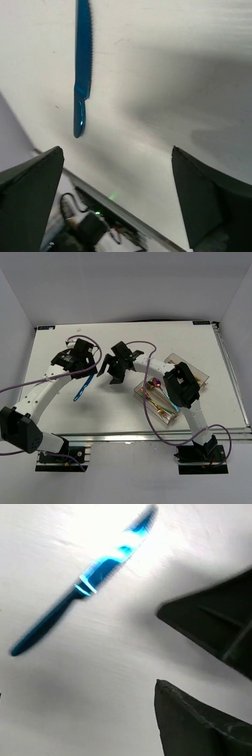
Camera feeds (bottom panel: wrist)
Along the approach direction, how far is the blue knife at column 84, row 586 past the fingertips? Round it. For the fingertips to be even with the blue knife at column 84, row 586, the arm must advance 6 inches.
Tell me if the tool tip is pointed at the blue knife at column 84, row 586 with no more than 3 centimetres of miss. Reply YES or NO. NO
